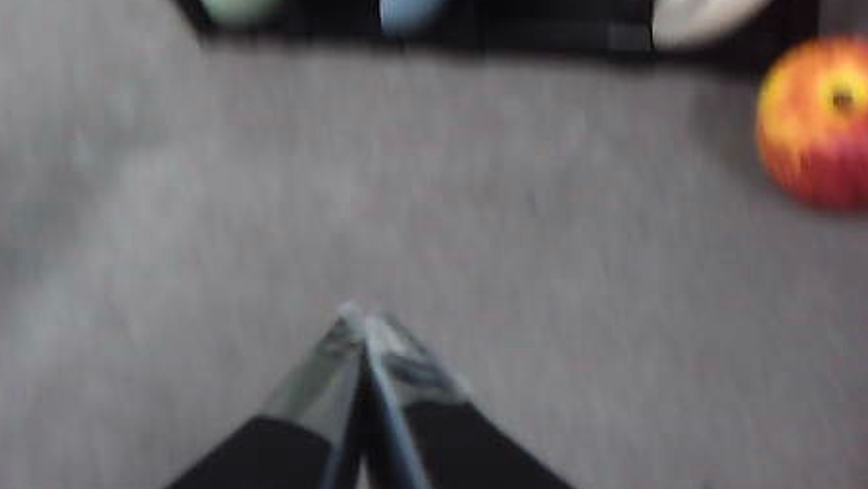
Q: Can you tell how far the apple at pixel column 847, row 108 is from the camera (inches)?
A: 14.5
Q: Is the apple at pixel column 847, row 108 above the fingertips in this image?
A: yes
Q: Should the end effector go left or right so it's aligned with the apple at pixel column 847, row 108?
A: right
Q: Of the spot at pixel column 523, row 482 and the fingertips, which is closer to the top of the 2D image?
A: the fingertips
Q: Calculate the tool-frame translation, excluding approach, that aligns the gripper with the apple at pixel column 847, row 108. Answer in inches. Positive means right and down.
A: (8.0, 1.5)
